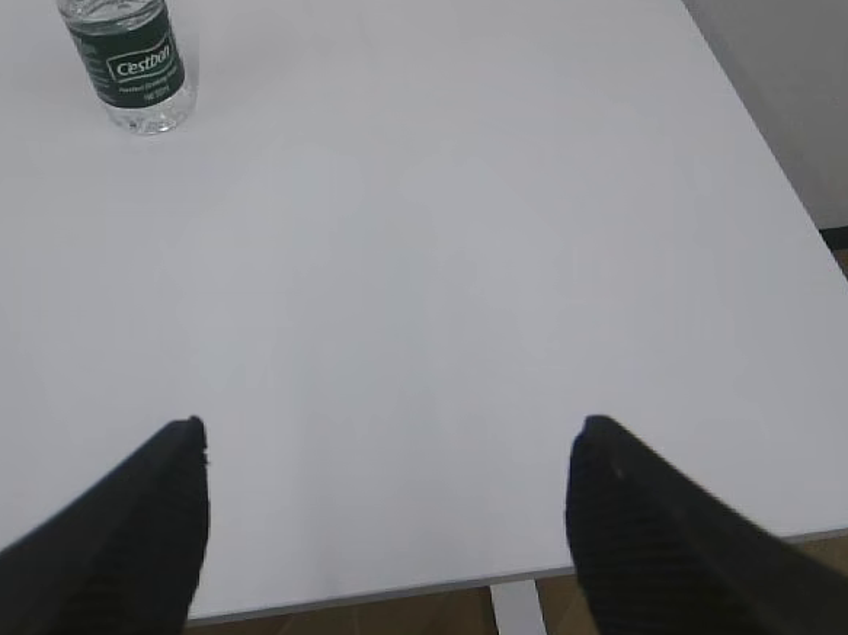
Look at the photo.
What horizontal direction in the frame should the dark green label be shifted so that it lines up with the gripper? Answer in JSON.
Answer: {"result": "right"}
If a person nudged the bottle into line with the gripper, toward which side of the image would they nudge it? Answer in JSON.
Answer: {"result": "right"}
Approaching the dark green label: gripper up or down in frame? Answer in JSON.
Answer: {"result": "up"}
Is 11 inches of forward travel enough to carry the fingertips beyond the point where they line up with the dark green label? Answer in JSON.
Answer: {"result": false}
